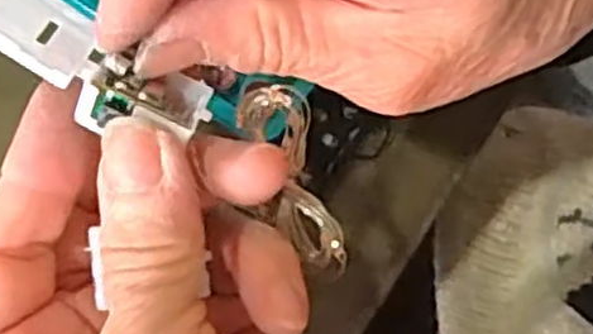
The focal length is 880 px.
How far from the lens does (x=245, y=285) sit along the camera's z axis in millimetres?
198

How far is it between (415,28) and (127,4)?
0.192ft

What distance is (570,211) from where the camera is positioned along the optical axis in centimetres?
38.0

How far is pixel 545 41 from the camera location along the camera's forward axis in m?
0.199

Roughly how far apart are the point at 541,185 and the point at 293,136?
207 millimetres

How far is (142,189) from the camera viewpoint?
0.586 feet

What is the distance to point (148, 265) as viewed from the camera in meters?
0.175

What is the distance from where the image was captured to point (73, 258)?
210 mm

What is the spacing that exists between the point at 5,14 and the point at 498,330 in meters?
0.217

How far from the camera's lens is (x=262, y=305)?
194mm

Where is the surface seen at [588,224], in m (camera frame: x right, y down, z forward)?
(0.117, 0.023, 0.375)

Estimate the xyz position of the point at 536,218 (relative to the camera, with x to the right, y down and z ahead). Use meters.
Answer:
(0.097, 0.021, 0.374)

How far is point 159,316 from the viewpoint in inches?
6.68

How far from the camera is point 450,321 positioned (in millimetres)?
320

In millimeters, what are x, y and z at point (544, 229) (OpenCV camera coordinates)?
(99, 25, 371)
